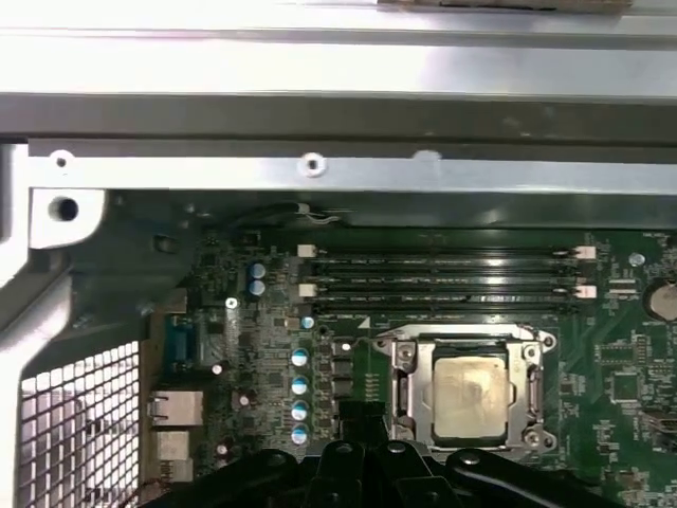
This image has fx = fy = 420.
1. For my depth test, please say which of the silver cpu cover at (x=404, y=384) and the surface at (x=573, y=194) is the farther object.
silver cpu cover at (x=404, y=384)
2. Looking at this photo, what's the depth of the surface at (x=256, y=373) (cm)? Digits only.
23.0
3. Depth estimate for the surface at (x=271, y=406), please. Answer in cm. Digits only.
22.9
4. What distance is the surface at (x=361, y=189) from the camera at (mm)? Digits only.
85
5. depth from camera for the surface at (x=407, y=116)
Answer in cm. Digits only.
8.3
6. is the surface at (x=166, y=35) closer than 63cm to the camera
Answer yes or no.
yes
